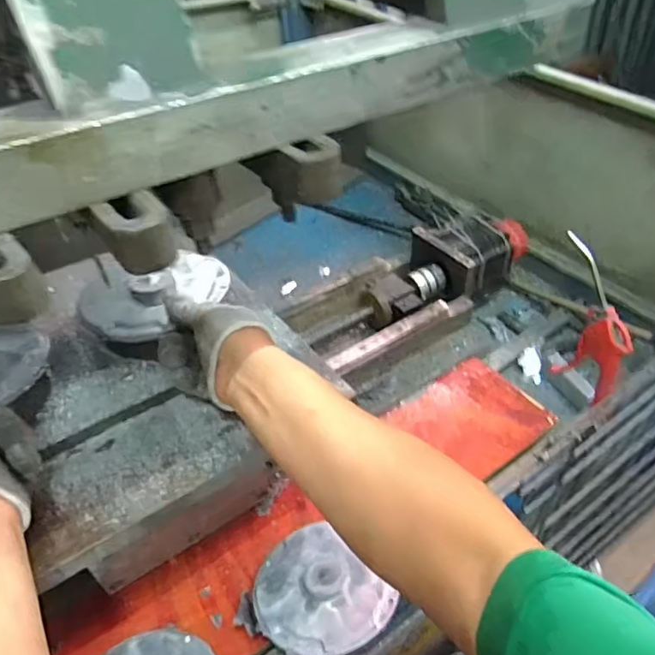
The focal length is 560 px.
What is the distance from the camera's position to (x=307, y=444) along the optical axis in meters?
0.395

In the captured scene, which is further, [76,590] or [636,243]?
[636,243]

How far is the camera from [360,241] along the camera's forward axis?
3.588 ft

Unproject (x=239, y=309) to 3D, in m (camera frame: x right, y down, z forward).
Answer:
(-0.069, -0.012, 0.463)

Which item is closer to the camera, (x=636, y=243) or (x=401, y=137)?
(x=636, y=243)

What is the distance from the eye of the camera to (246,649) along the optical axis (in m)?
0.501

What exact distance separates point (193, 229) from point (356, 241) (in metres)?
0.780

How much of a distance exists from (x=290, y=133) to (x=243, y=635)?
44.5cm

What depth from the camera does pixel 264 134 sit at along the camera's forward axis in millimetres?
313

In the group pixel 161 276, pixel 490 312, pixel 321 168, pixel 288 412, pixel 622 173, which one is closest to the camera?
pixel 321 168

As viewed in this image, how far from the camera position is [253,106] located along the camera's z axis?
0.299 m

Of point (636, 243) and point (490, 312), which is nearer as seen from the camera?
point (636, 243)

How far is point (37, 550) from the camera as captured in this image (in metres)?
0.436

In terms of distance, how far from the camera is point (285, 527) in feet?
1.982

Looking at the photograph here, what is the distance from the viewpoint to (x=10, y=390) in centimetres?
46.2

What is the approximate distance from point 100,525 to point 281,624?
0.617 feet

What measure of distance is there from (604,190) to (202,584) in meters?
0.777

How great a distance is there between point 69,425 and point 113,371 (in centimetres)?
6.7

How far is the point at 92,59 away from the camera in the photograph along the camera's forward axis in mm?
269

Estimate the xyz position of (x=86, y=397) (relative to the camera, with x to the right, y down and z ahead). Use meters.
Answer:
(-0.214, 0.066, 0.519)

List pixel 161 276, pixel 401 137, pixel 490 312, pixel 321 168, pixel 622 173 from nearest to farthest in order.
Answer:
pixel 321 168, pixel 161 276, pixel 622 173, pixel 490 312, pixel 401 137

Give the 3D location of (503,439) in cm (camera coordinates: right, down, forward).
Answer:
(21.9, 14.1, 66.2)

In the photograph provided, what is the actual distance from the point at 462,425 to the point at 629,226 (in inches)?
16.23
